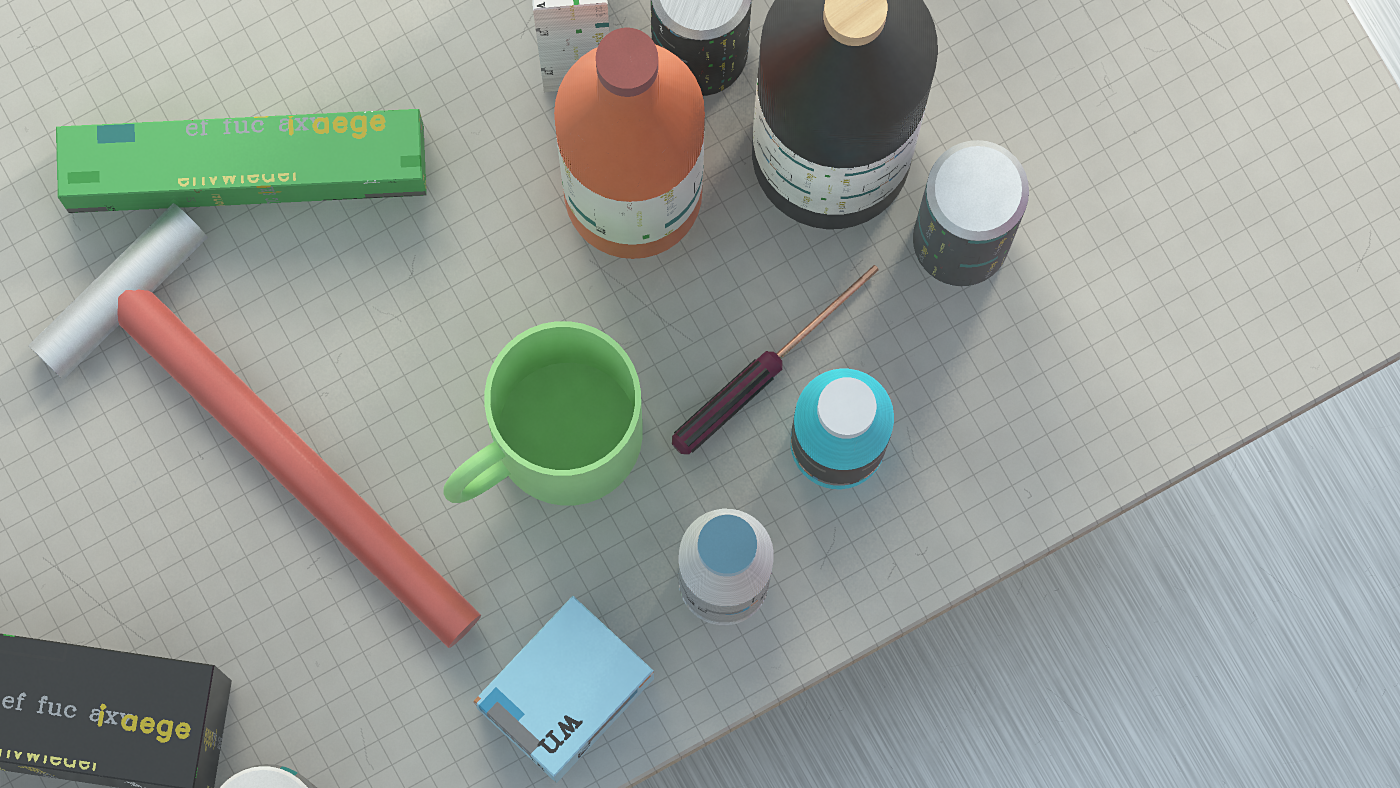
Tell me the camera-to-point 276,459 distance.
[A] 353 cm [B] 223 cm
[B] 223 cm
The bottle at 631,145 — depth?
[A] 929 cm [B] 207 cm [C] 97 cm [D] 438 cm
[B] 207 cm
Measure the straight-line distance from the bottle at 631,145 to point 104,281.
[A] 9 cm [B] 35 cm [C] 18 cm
[B] 35 cm
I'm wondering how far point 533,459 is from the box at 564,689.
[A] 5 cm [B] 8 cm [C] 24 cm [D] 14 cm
[D] 14 cm
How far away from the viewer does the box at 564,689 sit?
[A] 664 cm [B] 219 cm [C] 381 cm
[B] 219 cm
